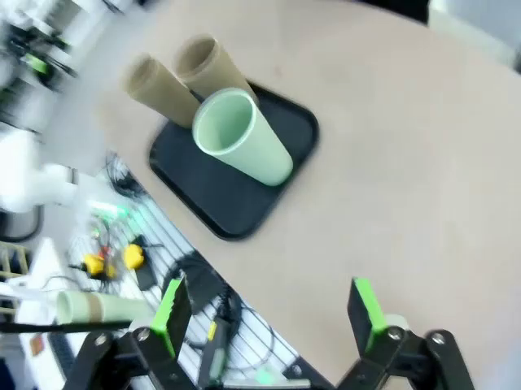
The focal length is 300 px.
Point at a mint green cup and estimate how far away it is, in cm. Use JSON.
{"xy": [232, 132], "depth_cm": 41.9}
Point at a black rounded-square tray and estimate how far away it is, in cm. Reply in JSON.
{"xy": [232, 202], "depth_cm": 50.8}
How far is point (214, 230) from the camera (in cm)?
49.5
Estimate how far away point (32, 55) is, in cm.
240.3
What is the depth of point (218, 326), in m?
0.575
